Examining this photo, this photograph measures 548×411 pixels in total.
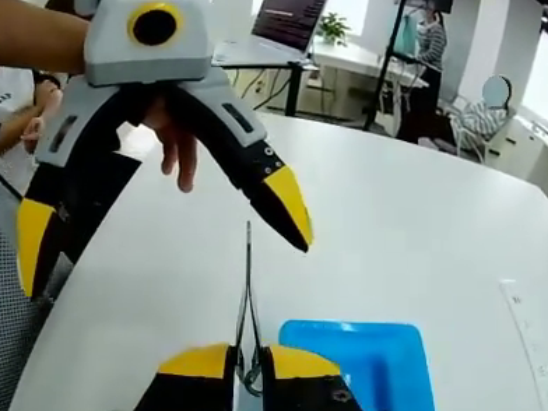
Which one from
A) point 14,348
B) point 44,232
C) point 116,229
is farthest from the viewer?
point 116,229

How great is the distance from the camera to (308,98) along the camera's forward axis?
10.372 ft

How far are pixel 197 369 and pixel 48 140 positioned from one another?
0.139 metres

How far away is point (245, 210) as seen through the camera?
0.386 m

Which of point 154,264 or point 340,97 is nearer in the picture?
point 154,264

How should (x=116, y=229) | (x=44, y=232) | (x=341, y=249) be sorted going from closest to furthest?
(x=44, y=232) → (x=116, y=229) → (x=341, y=249)

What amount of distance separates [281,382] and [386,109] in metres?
2.463

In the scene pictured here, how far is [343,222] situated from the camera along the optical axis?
40.0cm

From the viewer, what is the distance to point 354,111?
266.1 cm

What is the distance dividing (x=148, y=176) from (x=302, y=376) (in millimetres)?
394

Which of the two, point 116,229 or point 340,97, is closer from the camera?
point 116,229

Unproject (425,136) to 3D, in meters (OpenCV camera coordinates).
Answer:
(1.165, -0.530, 2.013)

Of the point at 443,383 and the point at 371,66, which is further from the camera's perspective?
the point at 371,66

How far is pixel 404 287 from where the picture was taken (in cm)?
32.2

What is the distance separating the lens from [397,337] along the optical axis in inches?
8.74

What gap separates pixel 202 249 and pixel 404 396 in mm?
255

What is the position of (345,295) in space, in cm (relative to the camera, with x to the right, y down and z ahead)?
(7.8, 9.6, 30.2)

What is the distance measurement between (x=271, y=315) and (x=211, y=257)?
0.304 feet

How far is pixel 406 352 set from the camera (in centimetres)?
21.5

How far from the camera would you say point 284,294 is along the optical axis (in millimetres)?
291

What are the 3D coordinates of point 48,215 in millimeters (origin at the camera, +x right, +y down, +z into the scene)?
(-108, 4, 112)

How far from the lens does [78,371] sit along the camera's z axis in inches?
7.09

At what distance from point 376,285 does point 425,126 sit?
83.38 inches
